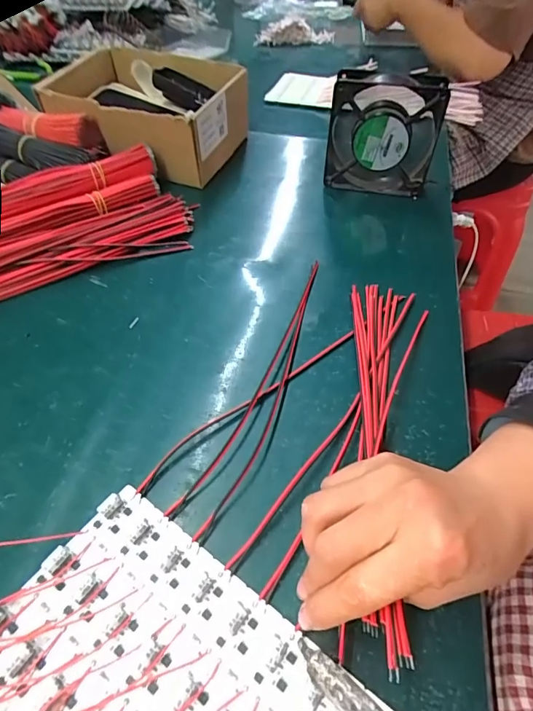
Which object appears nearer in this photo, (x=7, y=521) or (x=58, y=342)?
(x=7, y=521)

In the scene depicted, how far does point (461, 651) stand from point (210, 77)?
650 mm

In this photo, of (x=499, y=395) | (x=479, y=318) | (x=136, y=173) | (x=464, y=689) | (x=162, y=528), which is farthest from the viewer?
(x=479, y=318)

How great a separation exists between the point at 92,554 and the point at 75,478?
0.055 m

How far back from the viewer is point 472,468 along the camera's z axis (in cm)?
25.4

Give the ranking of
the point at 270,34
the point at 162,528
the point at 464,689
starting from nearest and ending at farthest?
1. the point at 464,689
2. the point at 162,528
3. the point at 270,34

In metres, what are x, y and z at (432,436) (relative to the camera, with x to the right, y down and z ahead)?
(0.119, 0.058, 0.308)

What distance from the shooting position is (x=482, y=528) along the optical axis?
8.10 inches

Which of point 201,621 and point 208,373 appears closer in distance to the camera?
point 201,621

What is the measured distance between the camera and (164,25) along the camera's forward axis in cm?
97.1

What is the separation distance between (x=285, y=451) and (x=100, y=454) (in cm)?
13.0

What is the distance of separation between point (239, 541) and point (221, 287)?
23.8 centimetres

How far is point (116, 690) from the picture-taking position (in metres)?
0.213

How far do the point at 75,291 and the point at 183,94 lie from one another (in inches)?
12.97

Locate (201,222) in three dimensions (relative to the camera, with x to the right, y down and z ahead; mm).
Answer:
(-73, -150, 482)

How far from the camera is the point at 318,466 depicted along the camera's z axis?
0.965 feet

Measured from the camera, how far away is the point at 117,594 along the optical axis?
0.242 m

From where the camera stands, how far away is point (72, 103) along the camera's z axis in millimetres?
504

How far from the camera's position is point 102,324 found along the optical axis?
38.6 centimetres

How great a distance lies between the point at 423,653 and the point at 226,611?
10.6cm

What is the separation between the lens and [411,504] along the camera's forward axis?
0.202m

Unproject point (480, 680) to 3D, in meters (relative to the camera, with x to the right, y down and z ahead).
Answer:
(0.108, 0.165, 0.217)

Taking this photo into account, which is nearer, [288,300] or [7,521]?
[7,521]
